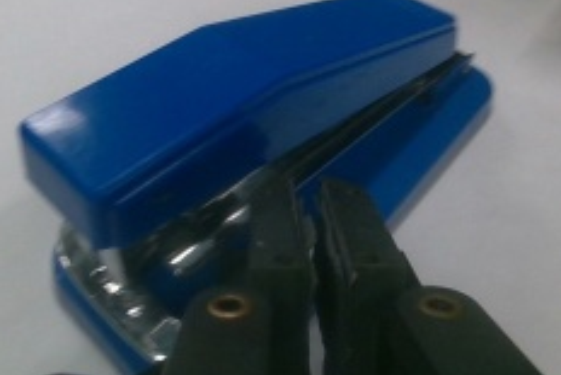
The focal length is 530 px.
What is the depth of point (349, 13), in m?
0.12
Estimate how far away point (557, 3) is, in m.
0.20
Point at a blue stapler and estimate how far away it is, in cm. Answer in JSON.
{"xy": [301, 93], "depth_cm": 9.8}
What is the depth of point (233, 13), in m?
0.20
